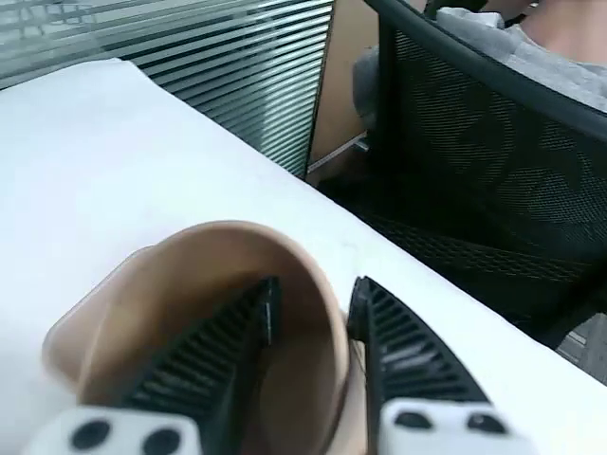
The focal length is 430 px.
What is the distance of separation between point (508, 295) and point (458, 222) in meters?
0.158

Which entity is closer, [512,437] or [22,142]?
[512,437]

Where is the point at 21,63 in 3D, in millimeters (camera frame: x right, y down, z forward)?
(-375, -211, 548)

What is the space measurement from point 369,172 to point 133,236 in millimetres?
453

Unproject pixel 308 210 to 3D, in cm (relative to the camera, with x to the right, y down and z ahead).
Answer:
(-0.5, -1.9, 47.2)

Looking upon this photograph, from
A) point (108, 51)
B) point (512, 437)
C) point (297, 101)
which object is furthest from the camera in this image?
point (297, 101)

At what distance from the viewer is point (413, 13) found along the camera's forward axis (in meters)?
0.469

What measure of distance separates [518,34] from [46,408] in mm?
556

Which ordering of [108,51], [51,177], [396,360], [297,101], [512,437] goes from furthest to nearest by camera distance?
[297,101] → [108,51] → [51,177] → [396,360] → [512,437]

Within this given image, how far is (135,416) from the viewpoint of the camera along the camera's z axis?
75mm

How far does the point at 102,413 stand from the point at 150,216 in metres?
0.379

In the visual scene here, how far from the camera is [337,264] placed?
16.80 inches

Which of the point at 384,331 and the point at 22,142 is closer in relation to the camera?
the point at 384,331

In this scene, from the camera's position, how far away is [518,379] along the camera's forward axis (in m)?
0.372

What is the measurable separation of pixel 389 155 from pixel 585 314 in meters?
0.380

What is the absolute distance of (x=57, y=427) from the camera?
0.071 metres

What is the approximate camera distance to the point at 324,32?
940 millimetres

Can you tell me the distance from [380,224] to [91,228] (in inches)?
17.30

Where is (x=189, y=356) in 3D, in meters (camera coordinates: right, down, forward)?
(-0.027, 0.029, 0.095)

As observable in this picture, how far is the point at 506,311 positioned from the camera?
0.713 metres

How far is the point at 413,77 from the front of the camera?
0.544 meters

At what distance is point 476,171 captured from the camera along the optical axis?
54.7 centimetres

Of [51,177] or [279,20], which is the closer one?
[51,177]
